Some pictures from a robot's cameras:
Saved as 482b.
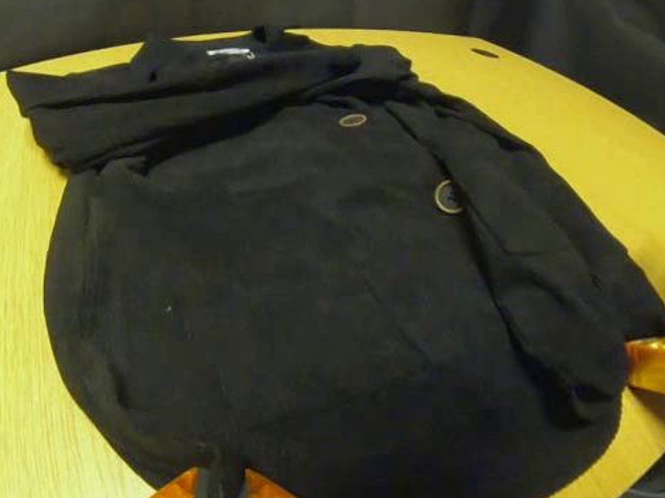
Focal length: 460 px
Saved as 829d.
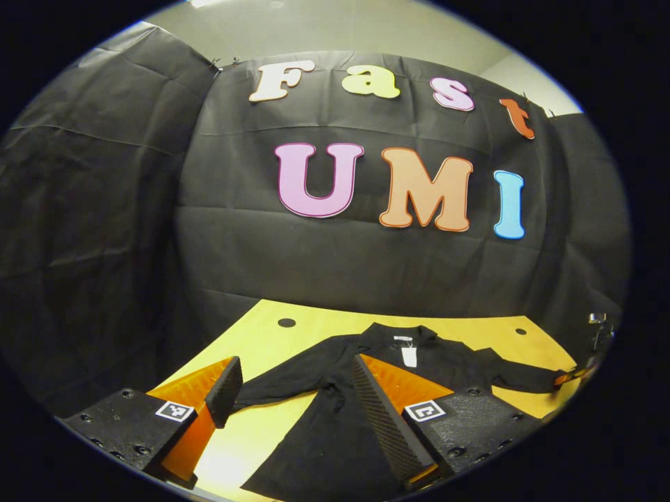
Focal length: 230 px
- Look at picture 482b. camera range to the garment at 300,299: 19 centimeters
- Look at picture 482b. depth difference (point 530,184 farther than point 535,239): 5 centimeters
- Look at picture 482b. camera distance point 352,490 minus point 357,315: -6 centimeters
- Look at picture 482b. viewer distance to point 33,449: 12 centimeters
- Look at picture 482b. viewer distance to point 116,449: 12 centimeters
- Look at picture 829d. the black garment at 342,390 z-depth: 31 centimeters
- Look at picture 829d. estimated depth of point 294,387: 31 centimeters
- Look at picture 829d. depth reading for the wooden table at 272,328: 52 centimeters
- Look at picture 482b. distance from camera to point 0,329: 15 centimeters
